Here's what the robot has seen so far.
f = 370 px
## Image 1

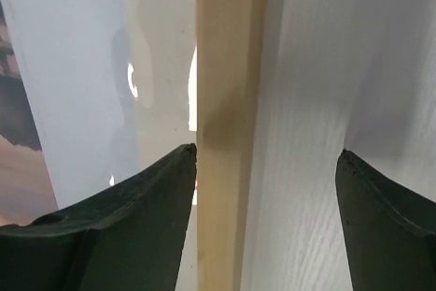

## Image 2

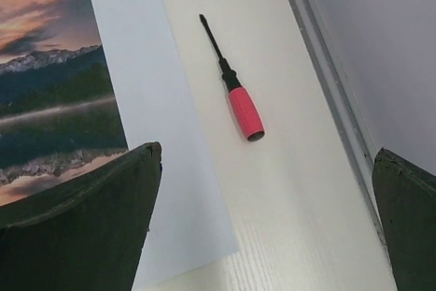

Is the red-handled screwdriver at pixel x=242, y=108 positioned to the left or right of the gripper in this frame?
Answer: Left
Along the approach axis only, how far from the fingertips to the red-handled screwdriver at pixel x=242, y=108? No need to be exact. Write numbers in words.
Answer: Six inches
